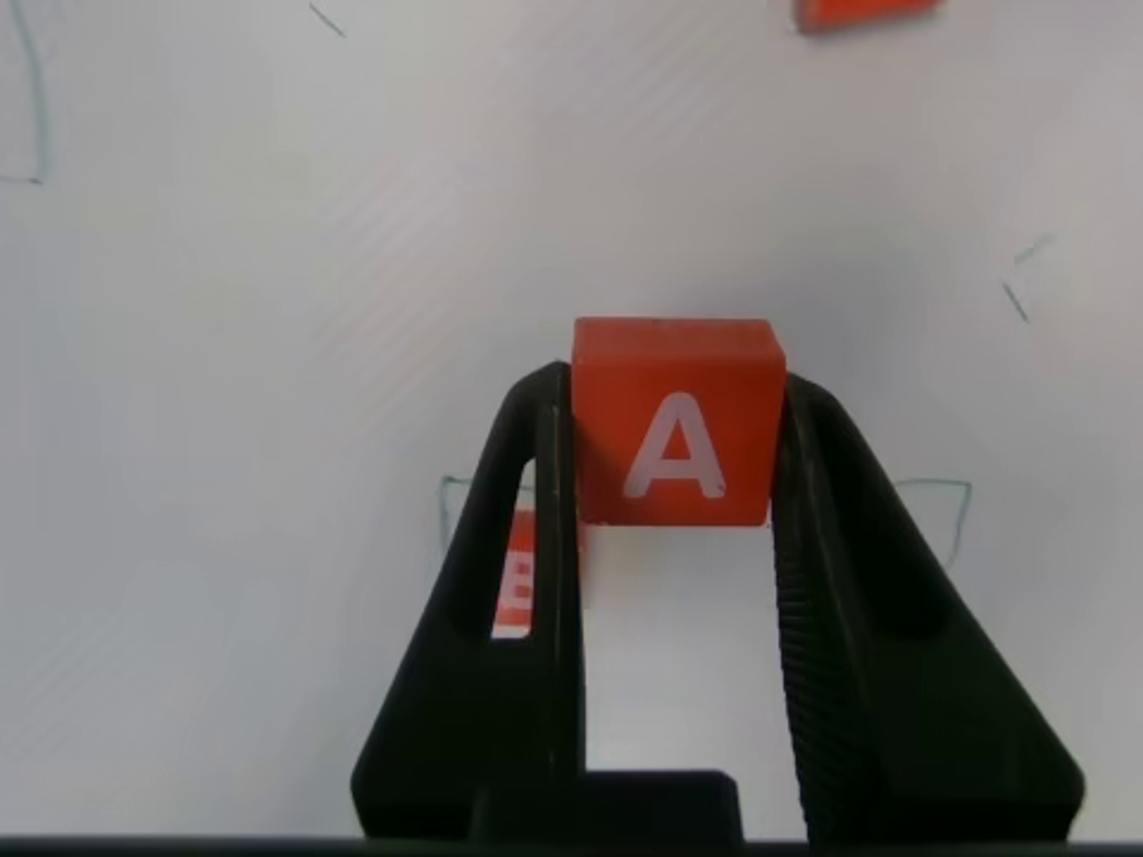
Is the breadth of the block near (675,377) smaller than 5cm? Yes
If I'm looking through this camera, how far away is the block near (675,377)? It's about 10.6cm away.
